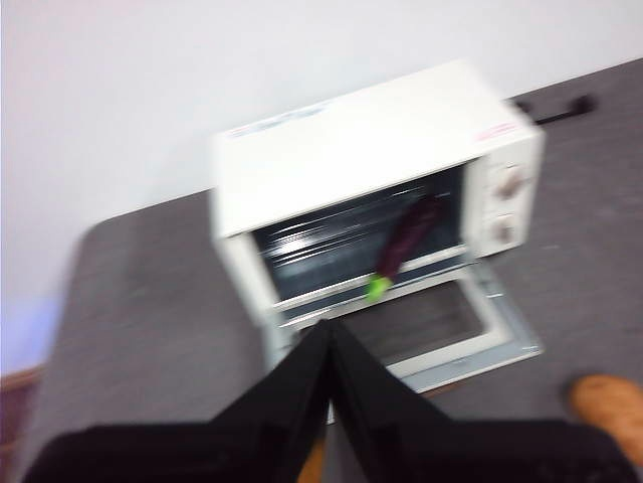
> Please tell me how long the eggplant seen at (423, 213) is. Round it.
It comes to about 15 cm.
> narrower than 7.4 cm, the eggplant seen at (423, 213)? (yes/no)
Yes.
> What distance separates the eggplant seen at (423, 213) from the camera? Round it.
It's 56 cm away.
